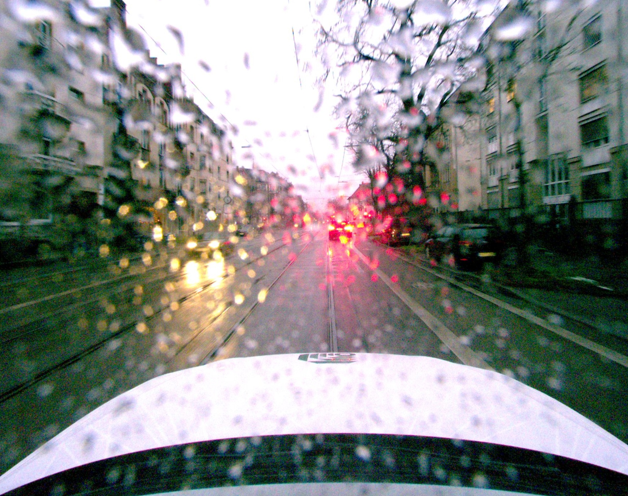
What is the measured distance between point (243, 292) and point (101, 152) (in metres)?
24.7

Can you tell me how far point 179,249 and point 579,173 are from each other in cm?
2523

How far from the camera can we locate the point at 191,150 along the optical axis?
44.2m

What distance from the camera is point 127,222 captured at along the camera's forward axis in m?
20.4

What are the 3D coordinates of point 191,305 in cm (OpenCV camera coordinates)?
(-232, 105, 682)

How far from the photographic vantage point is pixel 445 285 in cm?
866

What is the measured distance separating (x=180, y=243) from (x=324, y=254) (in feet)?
54.2

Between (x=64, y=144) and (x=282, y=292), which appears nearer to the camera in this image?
(x=282, y=292)

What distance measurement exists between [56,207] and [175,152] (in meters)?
20.1

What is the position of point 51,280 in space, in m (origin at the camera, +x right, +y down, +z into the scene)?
(-7.82, 0.93, 10.77)

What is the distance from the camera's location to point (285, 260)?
14.3 m

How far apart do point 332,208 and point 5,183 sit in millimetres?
57808

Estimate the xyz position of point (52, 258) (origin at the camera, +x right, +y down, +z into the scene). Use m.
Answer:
(-10.50, 0.38, 14.42)

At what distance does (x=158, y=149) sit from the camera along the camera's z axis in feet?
121

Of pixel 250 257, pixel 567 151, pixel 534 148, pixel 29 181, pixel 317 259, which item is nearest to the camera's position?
pixel 317 259

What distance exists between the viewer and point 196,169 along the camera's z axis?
46.0m

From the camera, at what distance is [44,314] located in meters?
6.45

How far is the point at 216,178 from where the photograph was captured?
54467mm

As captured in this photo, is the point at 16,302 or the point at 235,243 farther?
the point at 235,243

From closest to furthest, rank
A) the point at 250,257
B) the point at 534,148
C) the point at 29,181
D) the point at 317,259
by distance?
the point at 317,259 → the point at 250,257 → the point at 29,181 → the point at 534,148

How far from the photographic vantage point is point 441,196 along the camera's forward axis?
44.7 meters

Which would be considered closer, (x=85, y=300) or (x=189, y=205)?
(x=85, y=300)

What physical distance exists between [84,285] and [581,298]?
11.8 m
